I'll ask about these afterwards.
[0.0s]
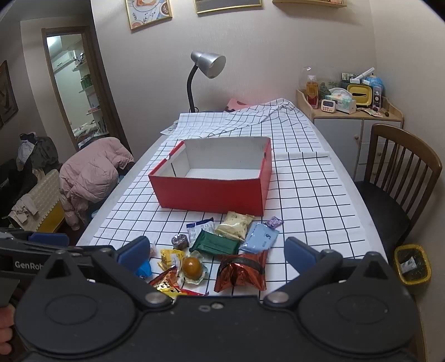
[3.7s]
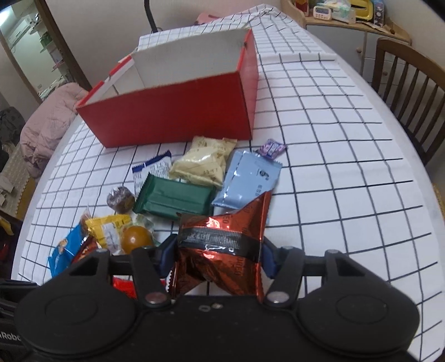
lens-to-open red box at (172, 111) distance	256 mm
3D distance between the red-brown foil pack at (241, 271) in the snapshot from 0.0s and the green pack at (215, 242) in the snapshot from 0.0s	113 mm
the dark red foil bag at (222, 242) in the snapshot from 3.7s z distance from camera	125 mm
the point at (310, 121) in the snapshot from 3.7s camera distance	282 mm
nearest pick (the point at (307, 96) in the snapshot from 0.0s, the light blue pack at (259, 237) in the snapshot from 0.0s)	the light blue pack at (259, 237) in the snapshot from 0.0s
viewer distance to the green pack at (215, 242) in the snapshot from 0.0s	412 mm
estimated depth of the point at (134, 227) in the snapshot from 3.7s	218 mm
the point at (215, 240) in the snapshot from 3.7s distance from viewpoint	126 mm
